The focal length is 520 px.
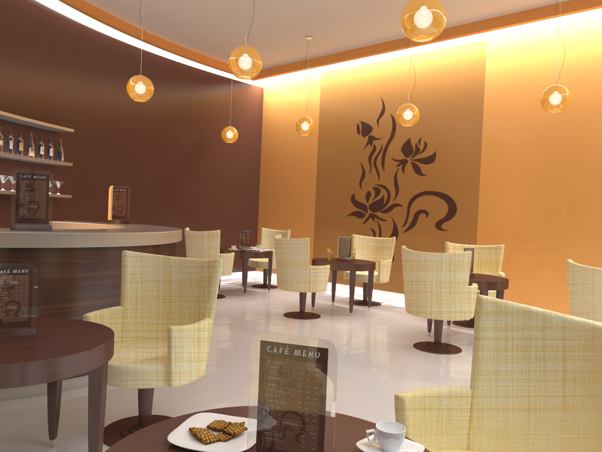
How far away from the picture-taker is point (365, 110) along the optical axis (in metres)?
8.82

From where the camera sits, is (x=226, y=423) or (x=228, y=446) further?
(x=226, y=423)

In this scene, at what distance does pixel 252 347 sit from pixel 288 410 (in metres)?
0.17

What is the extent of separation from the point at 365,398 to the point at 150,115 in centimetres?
635

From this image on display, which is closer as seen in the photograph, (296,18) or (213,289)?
(213,289)

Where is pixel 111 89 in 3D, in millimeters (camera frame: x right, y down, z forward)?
(-2836, -2045, 7799)

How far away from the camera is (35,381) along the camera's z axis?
203 centimetres

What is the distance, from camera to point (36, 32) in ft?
21.4

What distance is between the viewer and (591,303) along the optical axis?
403cm

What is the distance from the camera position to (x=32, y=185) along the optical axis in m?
3.58

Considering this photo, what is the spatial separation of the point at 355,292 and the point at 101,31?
5.72 m

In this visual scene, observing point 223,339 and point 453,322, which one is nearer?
point 223,339

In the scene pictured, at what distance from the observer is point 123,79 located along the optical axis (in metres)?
7.99

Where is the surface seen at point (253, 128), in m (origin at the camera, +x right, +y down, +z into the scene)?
(-0.95, -1.95, 10.37)

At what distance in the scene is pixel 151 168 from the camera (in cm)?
858

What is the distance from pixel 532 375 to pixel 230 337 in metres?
3.87

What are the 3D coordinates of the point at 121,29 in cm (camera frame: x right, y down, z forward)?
(-261, -286, 759)

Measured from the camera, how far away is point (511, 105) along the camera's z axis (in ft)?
23.5

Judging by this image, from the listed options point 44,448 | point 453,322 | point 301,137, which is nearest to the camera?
point 44,448

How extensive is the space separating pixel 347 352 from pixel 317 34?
501 centimetres

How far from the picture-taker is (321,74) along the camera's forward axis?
31.1 feet

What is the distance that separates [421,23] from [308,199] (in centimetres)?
638

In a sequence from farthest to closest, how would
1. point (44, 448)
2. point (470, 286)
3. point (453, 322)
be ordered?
point (453, 322) > point (470, 286) > point (44, 448)
